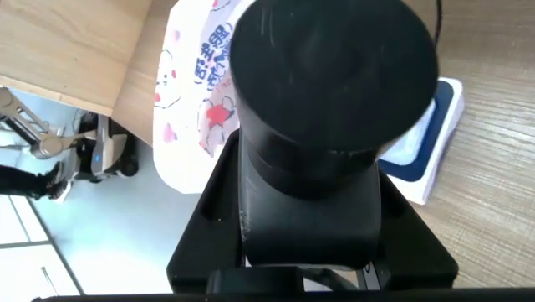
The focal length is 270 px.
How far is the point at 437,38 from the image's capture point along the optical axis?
11.60 inches

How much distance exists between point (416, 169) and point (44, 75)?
72.2 centimetres

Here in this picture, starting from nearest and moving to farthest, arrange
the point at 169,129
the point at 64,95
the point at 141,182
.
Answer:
the point at 169,129 → the point at 64,95 → the point at 141,182

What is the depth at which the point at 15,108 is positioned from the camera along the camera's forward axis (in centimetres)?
154.0

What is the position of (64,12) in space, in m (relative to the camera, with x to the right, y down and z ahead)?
(-0.425, -0.289, 0.566)

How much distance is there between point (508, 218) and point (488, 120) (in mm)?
91

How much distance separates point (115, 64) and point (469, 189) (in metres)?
0.747

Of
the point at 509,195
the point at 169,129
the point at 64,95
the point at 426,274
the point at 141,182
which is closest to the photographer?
the point at 426,274

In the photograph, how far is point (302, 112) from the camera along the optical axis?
0.048 metres

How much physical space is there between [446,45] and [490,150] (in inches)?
4.68

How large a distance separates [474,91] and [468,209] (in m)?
0.116

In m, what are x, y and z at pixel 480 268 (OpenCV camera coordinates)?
(0.193, 0.107, 0.244)

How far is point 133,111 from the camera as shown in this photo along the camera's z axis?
61.8 centimetres

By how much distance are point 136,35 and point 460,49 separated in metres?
0.685

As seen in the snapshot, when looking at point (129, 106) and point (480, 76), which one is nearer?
point (480, 76)

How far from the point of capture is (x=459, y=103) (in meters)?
0.268

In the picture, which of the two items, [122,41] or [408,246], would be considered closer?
[408,246]

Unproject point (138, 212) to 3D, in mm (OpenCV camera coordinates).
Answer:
(-798, 386, 1682)

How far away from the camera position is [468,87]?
0.895 feet

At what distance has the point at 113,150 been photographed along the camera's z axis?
5.659 feet

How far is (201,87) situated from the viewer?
0.442m

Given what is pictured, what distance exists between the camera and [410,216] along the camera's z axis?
0.275 ft

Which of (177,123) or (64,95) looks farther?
(64,95)
